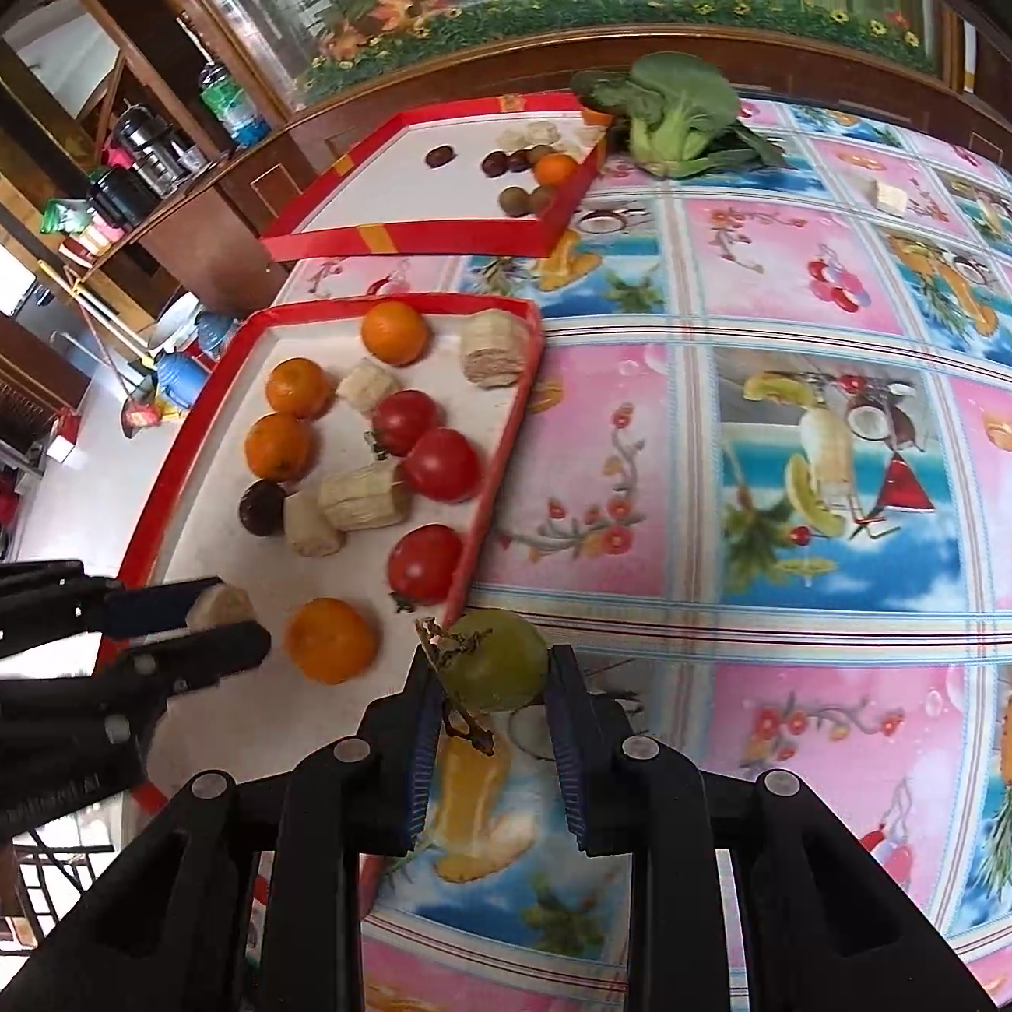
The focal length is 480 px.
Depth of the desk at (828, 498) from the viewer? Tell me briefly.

Depth: 166 millimeters.

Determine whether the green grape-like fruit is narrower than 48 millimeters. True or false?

True.

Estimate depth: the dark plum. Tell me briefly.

Approximately 215 millimeters.

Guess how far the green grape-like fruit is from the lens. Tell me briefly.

Close to 103 millimeters.

